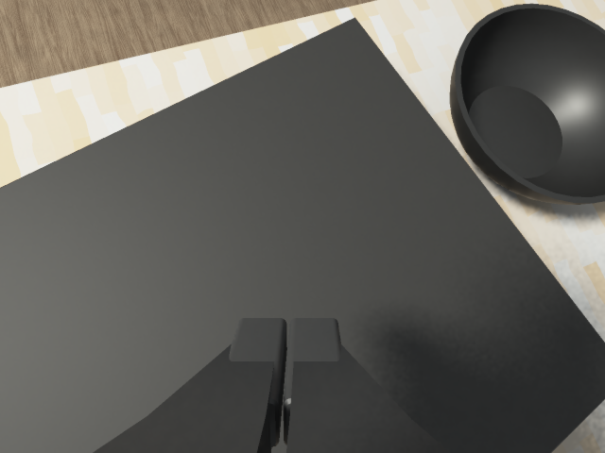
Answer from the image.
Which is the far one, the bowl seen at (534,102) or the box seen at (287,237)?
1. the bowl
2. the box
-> 1.
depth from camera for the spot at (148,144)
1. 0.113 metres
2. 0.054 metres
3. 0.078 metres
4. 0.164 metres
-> 4.
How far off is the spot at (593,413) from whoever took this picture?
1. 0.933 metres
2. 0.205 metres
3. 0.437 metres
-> 2.
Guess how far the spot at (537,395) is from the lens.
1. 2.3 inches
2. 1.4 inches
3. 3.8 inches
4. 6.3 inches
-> 4.
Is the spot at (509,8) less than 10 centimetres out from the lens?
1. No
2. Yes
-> 1.
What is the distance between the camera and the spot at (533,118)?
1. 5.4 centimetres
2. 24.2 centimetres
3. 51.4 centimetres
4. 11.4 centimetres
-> 2.
